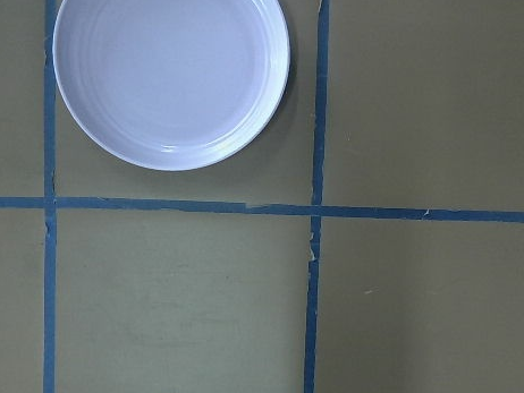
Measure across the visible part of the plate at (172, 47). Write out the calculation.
True size ~ 20.0 cm
Edge pixels: (53, 60), (288, 60)
Size in the image = 288 - 53 = 235 px
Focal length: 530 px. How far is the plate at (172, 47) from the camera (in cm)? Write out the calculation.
Depth = focal length * true size / size in the image = 530 * 20.0 / 235 = 45.1 cm
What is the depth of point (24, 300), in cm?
48.5
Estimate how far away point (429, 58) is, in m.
0.476
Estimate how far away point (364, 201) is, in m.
0.484
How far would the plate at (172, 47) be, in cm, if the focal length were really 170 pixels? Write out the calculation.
Depth = focal length * true size / size in the image = 170 * 20.0 / 235 = 14.5 cm
